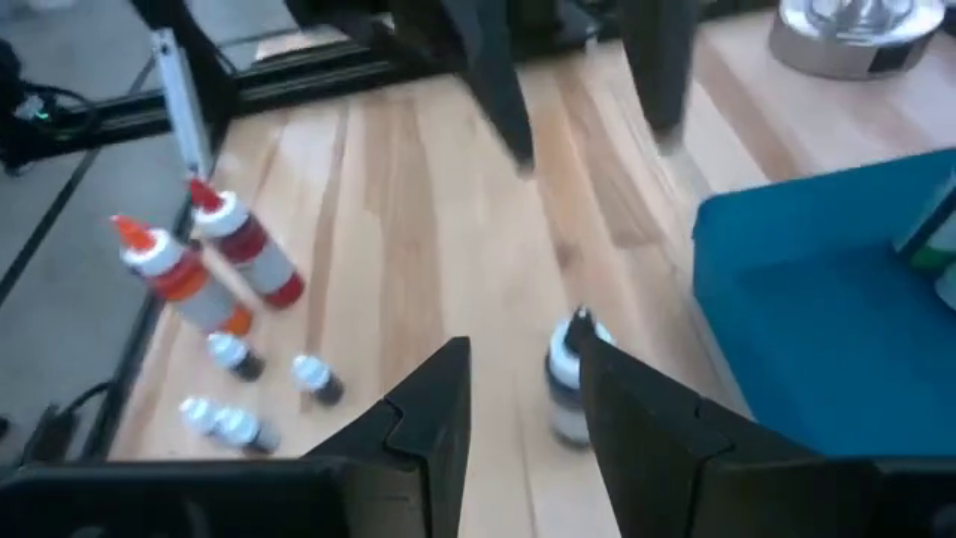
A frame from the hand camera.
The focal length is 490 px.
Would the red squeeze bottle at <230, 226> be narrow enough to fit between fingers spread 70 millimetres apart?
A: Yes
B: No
A
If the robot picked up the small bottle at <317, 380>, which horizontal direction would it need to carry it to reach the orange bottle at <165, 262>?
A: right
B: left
B
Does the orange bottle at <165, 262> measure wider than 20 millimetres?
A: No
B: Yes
B
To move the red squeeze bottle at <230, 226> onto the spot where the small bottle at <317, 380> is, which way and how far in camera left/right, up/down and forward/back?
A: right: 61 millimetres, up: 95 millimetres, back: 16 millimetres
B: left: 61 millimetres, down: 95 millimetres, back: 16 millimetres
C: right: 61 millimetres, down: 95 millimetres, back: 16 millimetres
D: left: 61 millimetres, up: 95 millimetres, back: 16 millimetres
C
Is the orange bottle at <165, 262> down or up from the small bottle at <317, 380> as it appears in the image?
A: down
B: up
B
